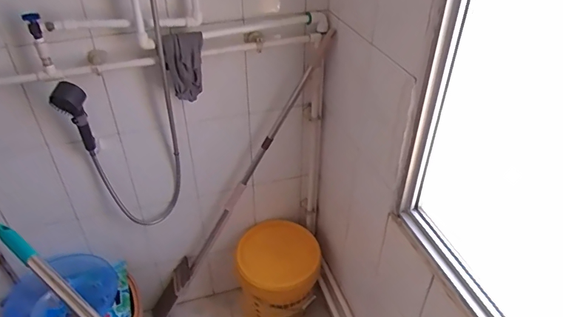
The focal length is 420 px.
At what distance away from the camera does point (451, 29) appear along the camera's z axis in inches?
30.37

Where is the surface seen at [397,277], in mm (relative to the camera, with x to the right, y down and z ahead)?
(356, 364, 1288)

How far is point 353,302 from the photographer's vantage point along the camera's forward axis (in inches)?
56.40

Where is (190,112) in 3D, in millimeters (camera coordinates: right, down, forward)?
(-253, -126, 1162)

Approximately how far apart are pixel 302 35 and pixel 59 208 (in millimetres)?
858

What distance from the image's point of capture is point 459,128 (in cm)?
88.6

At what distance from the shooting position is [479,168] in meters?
0.925

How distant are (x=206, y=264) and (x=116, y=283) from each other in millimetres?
317

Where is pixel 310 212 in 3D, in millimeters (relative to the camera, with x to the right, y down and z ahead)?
(109, 203, 1589)

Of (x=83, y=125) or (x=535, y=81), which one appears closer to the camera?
(x=535, y=81)

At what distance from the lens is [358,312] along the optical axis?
139.0 cm

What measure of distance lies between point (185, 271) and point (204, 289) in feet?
0.525

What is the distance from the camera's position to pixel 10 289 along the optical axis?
1.264m

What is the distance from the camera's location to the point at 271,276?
4.513 feet

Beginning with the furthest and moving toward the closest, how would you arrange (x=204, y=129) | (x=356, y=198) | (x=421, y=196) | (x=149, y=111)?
(x=356, y=198)
(x=204, y=129)
(x=149, y=111)
(x=421, y=196)

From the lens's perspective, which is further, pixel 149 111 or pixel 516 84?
pixel 149 111

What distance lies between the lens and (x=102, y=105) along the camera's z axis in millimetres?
1001

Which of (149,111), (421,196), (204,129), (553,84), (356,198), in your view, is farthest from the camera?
(356,198)

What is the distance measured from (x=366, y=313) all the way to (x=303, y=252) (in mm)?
282

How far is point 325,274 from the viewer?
1.607 metres

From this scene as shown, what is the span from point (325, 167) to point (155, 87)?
2.221ft

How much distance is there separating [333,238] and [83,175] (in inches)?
34.17

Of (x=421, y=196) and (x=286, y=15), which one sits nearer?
(x=421, y=196)
